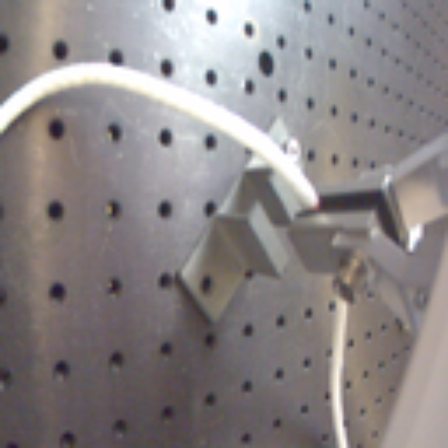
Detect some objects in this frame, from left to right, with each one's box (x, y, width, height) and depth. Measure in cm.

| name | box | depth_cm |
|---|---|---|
| metal perforated panel | [0, 0, 448, 448] | 15.2 |
| gray metal bracket | [178, 119, 123, 203] | 17.6 |

